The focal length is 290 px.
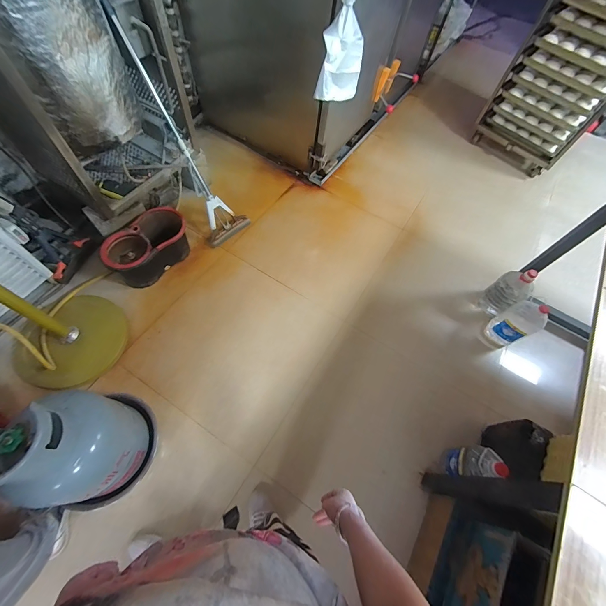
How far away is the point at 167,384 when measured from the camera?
4.620 feet

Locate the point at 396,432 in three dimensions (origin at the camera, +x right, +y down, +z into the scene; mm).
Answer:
(411, 571, 1302)

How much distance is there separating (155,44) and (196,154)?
53.8 cm

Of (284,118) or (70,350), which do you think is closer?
(70,350)

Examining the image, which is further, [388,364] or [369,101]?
[369,101]

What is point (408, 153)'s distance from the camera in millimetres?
2463

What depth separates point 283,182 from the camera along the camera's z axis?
2070mm

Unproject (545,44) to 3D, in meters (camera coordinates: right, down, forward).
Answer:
(1.577, -1.679, 1.915)

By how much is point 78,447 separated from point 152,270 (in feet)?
3.224

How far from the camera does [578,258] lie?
1296mm

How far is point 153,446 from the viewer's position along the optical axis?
1127 mm

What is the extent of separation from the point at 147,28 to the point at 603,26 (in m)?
2.514

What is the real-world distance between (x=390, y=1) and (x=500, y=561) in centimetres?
247.0

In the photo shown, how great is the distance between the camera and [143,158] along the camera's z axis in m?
1.702

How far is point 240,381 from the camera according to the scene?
1418 mm

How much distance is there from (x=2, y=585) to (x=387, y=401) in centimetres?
133.7

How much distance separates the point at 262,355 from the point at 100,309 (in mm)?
838

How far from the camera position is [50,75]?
1.033 metres

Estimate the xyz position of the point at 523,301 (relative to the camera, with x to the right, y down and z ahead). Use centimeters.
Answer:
(105.6, -0.7, 141.4)

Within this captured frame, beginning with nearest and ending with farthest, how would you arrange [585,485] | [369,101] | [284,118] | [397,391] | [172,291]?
[585,485] < [397,391] < [172,291] < [284,118] < [369,101]

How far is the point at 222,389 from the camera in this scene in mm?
1401

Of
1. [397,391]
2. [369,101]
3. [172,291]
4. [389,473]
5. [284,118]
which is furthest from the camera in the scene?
[369,101]

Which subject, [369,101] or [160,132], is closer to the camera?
[160,132]
